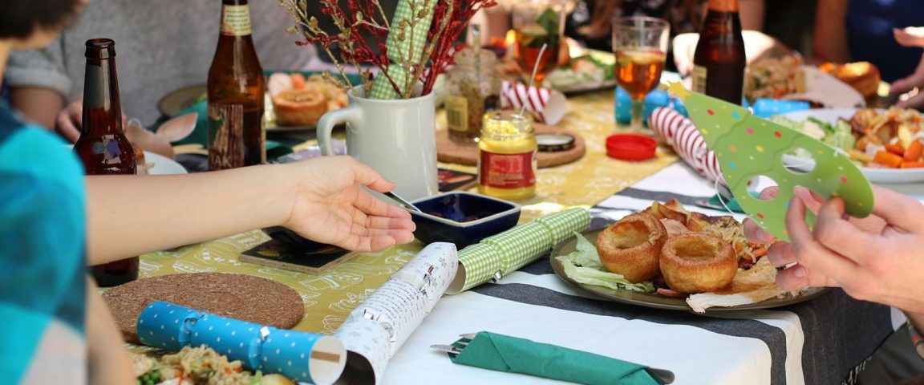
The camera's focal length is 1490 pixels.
[request] What is the longest measurement of the food platter at (660,298)?
A. 0.41 m
B. 0.26 m
[reply] B
[request] I'm curious how long the round cork coaster at (208,298) is.
A. 0.38 m
B. 0.19 m
C. 0.27 m
[reply] B
